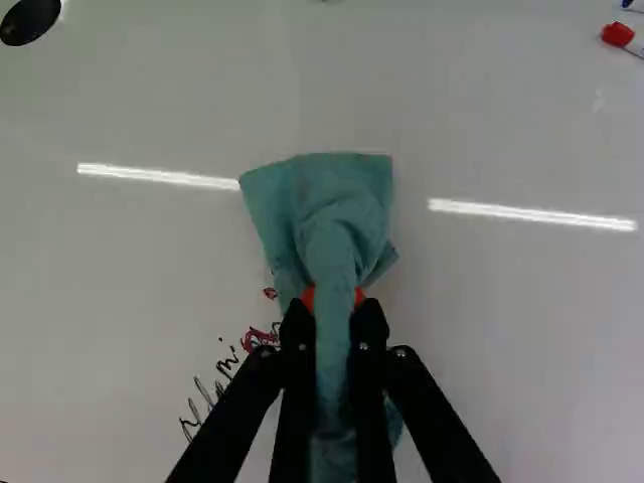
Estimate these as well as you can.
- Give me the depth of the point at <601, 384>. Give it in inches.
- 7.5 inches.
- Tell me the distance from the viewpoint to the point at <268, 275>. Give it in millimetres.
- 214 millimetres.
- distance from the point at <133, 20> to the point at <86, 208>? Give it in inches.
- 9.0 inches.
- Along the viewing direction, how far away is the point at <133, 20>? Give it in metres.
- 0.265 metres.
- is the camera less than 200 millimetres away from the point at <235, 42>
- No.
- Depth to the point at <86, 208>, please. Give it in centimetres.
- 22.8 centimetres.
